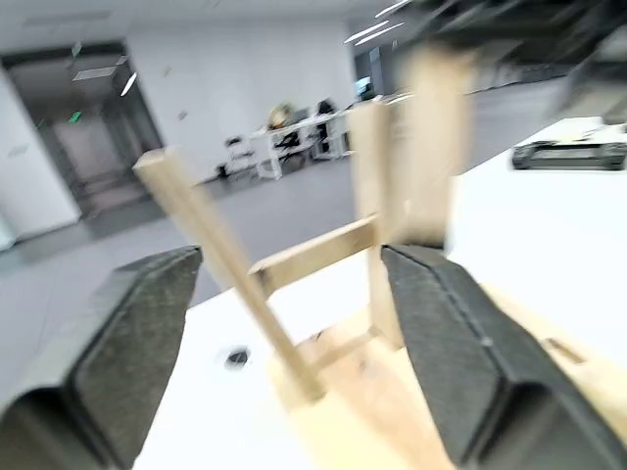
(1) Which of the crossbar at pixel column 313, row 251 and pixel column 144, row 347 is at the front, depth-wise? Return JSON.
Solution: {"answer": "pixel column 144, row 347"}
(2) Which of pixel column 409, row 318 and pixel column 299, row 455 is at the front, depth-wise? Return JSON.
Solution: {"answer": "pixel column 409, row 318"}
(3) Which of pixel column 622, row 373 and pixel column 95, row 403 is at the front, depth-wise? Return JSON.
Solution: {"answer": "pixel column 95, row 403"}
